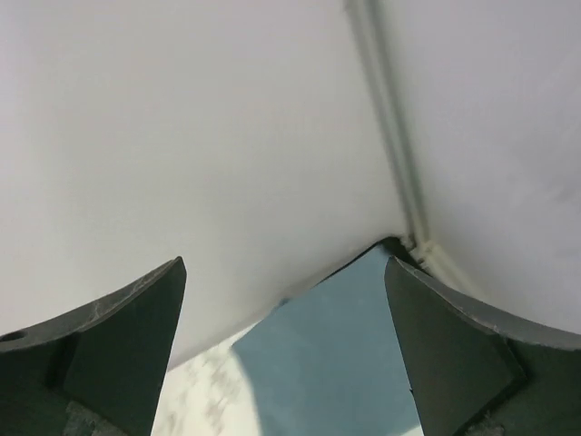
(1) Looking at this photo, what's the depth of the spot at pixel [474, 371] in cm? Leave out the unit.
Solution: 8.0
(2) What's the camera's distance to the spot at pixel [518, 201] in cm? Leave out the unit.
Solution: 27.6
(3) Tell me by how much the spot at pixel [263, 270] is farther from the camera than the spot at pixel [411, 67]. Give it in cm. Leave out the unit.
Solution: 22.9
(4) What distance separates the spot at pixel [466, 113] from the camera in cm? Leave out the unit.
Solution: 27.8
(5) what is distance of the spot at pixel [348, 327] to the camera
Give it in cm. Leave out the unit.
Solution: 51.6
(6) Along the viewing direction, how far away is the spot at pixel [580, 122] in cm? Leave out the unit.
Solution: 18.6
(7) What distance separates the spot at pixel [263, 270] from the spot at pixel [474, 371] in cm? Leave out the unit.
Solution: 47.9
